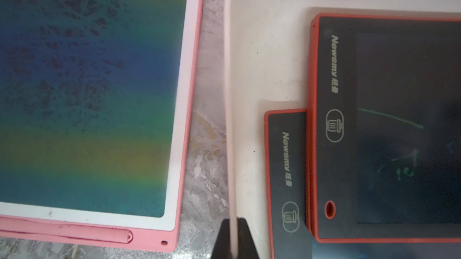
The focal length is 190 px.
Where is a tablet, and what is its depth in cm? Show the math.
Position in the image: (406, 178)
Edge pixels: (407, 18), (407, 241)
Size in pixels = 241 - 18 = 223 px
Real size: about 14.7 cm
Depth = focal length * real size / size in pixels = 190 * 14.7 / 223 = 12.5 cm
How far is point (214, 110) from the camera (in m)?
0.147
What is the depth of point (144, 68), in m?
0.141
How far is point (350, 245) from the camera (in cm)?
13.7
